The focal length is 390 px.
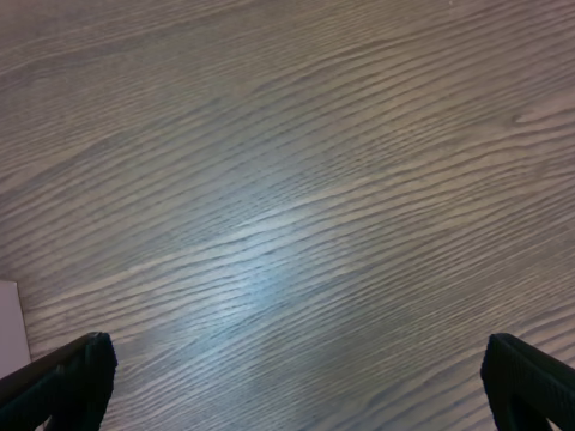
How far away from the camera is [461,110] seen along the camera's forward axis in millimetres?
356

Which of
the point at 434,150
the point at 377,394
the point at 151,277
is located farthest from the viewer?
the point at 434,150

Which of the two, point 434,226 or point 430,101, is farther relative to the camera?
point 430,101

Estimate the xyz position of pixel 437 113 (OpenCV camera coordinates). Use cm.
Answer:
(13.9, -9.5, 35.5)

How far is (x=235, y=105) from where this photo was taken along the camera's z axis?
0.357m

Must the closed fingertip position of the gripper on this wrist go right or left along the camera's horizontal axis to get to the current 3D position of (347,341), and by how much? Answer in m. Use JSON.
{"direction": "right", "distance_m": 0.047}

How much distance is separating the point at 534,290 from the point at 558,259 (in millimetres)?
36

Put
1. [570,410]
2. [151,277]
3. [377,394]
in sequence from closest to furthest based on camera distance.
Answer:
[570,410] → [377,394] → [151,277]

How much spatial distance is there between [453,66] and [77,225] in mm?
372

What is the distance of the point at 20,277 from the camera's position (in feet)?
1.056

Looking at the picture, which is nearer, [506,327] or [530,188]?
[506,327]

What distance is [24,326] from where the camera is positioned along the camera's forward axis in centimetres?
31.2

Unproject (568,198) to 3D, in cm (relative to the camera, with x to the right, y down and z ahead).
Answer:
(24.8, -1.5, 33.6)

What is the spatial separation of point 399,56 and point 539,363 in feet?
1.152

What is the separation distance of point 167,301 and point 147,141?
0.466ft

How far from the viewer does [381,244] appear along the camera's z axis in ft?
1.073

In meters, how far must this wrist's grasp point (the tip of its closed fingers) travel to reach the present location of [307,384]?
0.229

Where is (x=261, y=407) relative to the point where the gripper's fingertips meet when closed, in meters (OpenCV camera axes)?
(-0.021, 0.113, 0.203)

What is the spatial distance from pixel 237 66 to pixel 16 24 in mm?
223

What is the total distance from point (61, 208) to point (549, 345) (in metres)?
0.421

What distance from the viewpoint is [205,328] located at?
1.024 feet

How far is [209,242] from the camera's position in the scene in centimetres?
32.8

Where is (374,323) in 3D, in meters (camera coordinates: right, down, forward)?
(0.070, 0.087, 0.312)

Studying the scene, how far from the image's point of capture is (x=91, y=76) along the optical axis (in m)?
0.365

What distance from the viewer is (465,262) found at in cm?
32.3

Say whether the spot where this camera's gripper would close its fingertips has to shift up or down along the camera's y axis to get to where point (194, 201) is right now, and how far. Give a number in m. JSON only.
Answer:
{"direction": "up", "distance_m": 0.046}

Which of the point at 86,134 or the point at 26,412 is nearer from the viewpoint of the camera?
the point at 26,412
